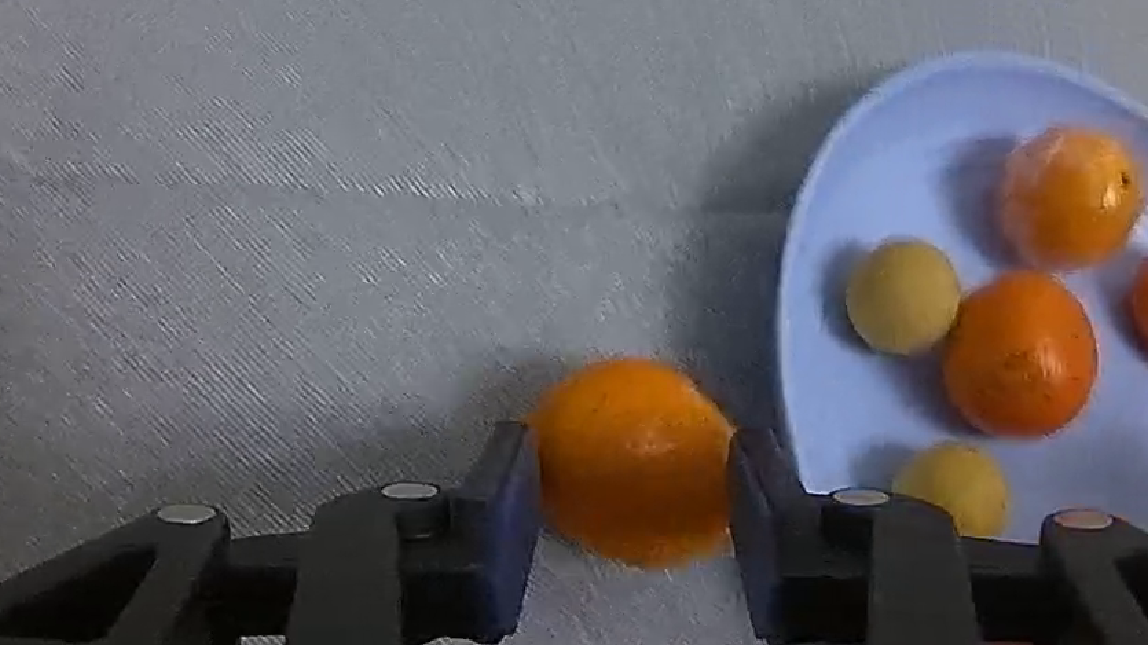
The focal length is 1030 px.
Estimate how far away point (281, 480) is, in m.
0.180
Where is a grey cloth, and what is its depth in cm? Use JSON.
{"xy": [120, 132], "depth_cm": 19.9}
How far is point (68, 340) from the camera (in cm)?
17.5
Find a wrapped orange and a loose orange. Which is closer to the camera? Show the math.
Wrapped orange: at (1073, 195), depth ≈ 24.5 cm
Loose orange: at (631, 477), depth ≈ 14.5 cm
Depths: 14.5 < 24.5
Closer: loose orange
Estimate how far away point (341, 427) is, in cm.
18.9
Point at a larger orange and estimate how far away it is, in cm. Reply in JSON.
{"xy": [1022, 350], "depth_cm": 21.6}
